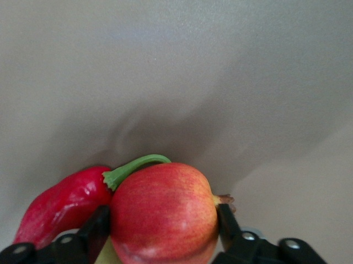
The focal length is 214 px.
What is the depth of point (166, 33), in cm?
14.8
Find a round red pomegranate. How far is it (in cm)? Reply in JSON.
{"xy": [165, 214], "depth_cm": 12.5}
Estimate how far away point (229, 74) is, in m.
0.16
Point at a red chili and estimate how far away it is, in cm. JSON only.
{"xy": [63, 204], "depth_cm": 14.5}
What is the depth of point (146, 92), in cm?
16.0
